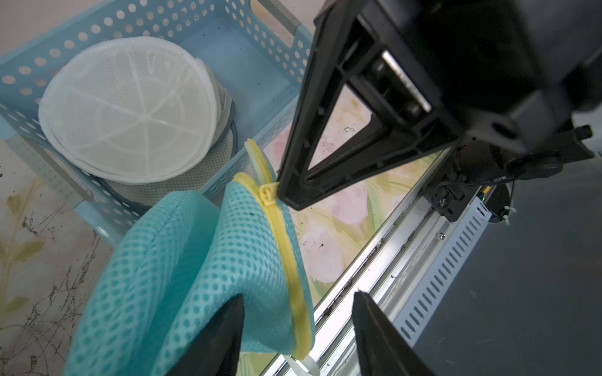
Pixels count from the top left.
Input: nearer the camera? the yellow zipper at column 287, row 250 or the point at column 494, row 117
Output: The point at column 494, row 117.
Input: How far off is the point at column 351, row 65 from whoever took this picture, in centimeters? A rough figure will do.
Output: 7 cm.
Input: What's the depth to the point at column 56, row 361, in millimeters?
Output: 220 mm.
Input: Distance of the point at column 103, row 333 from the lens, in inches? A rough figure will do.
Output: 3 in.
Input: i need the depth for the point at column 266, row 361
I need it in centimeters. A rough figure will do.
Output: 26 cm.
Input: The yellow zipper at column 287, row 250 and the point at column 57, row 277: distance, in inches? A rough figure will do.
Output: 12 in.
